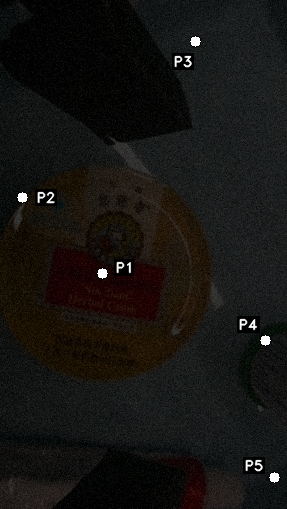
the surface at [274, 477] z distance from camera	13 centimeters
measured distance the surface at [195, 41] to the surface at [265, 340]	12 centimeters
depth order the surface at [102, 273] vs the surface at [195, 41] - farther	The surface at [195, 41]
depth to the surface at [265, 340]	13 centimeters
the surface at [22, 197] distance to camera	12 centimeters
